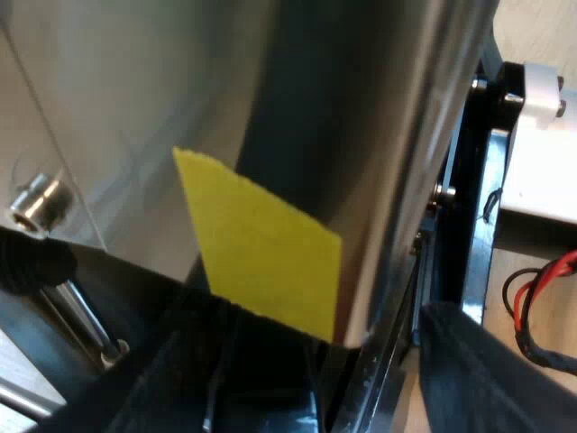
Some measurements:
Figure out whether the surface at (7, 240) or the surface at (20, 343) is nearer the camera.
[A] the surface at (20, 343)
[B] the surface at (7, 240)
B
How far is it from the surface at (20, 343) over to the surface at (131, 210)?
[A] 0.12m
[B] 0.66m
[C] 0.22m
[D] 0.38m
A
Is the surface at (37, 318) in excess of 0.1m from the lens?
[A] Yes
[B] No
A
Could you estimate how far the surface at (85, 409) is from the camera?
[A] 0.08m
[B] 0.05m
A
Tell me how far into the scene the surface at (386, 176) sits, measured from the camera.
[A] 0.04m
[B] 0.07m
B
